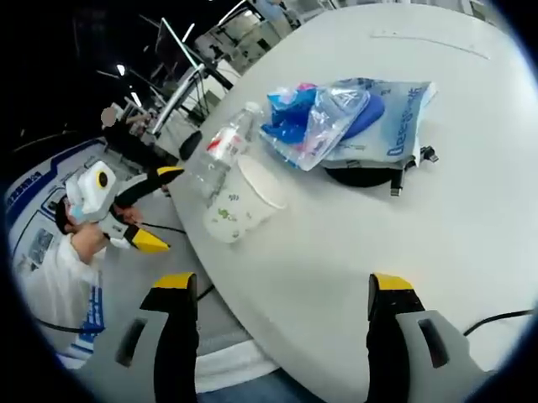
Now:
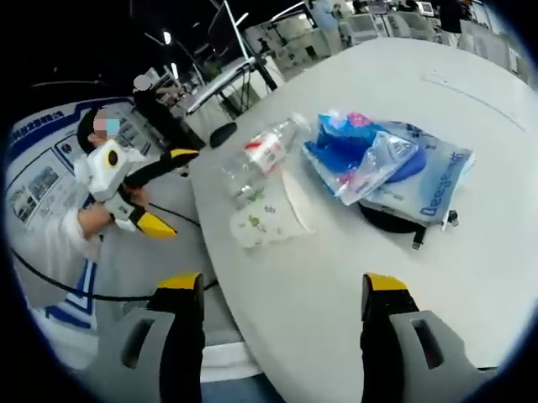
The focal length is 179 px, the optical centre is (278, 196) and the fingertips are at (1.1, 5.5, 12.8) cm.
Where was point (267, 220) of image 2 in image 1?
[234, 209]
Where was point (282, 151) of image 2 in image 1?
[242, 142]
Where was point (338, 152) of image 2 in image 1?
[292, 124]
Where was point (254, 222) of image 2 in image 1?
[223, 214]
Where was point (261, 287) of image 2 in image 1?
[252, 278]
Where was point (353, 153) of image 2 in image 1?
[304, 119]
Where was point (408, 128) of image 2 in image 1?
[360, 82]
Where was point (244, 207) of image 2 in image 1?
[212, 203]
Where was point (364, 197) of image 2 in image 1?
[324, 158]
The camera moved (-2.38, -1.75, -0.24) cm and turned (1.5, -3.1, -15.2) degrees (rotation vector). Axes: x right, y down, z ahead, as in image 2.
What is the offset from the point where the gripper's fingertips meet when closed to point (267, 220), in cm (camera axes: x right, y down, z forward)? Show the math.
Match in image 1: (234, 209)
Lens distortion: small
With the camera's turn undone = (234, 209) rotated by (-1.5, 3.1, 15.2) degrees = (242, 203)
Shift in x = 242 - 267 = -25 px
Pixels from centre = 242 - 278 = -36 px
Depth = (focal length * move right - pixels from centre * move ahead) / shift = (179 * (-2.38) - (-36) * (-0.24)) / (-25) = (-426.02 - 8.64) / (-25) = -434.66 / (-25) = 17.4 cm
Right of the camera = (x - centre x) * depth / focal length = (267 - 278) * 17.4 / 179 = -1.1 cm
Down from the camera = (y - centre y) * depth / focal length = (220 - 196) * 17.4 / 179 = 2.3 cm
Offset = (right, down, depth) - fingertips = (-1.1, 2.3, 17.4) - (1.1, 5.5, 12.8) = (-2.2, -3.2, 4.6) cm
Between the fingers? no
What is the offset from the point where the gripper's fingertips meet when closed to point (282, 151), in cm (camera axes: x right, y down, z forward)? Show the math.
Match in image 1: (242, 142)
Lens distortion: small
With the camera's turn undone = (242, 142) rotated by (-1.5, 3.1, 15.2) degrees = (267, 141)
Shift in x = 267 - 282 = -15 px
Pixels from centre = 267 - 278 = -11 px
Depth = (focal length * move right - pixels from centre * move ahead) / shift = (179 * (-2.38) - (-11) * (-0.24)) / (-15) = (-426.02 - 2.64) / (-15) = -428.66 / (-15) = 28.6 cm
Right of the camera: about 0.6 cm
Down from the camera: about -7.4 cm
Offset = (right, down, depth) - fingertips = (0.6, -7.4, 28.6) - (1.1, 5.5, 12.8) = (-0.5, -12.9, 15.8) cm
Between the fingers? no
